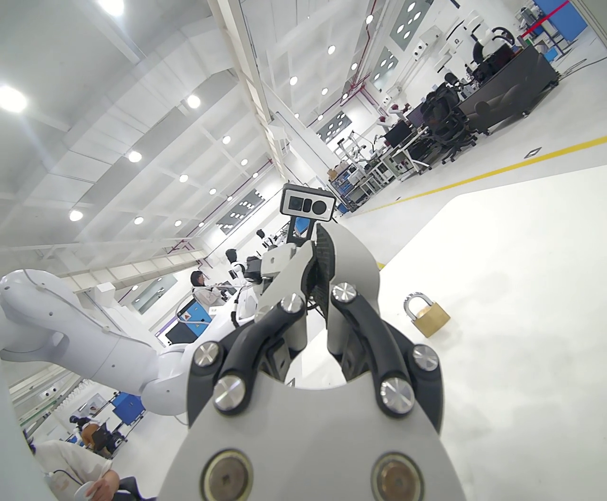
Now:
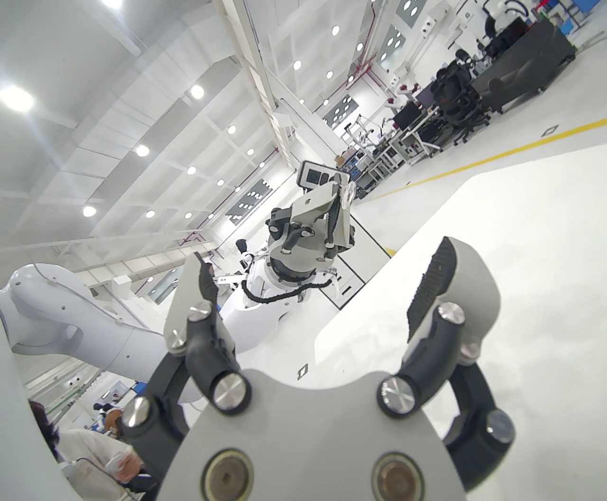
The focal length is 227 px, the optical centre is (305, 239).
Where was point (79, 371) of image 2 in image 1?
[56, 381]
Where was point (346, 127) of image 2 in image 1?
[339, 142]
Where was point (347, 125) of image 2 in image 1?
[340, 140]
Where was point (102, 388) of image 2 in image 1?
[79, 401]
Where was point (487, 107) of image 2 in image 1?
[474, 128]
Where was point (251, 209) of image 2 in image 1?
[242, 219]
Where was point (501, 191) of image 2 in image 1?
[483, 211]
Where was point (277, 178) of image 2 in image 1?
[269, 188]
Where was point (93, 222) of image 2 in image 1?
[79, 227]
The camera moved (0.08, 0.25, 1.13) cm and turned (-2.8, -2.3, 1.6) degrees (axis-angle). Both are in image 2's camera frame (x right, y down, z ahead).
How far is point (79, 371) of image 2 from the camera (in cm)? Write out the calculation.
Same point in image 1: (56, 381)
Lens distortion: too large to triangulate
Depth by eye ≈ 465.3 cm
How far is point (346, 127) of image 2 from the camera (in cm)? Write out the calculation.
Same point in image 1: (339, 142)
Lens distortion: small
With the camera's turn undone = (339, 142) rotated by (2.8, 2.3, -1.6) degrees = (346, 127)
Shift in x = 346 - 346 = 0 px, too small to triangulate
Depth by eye ≈ 632.3 cm
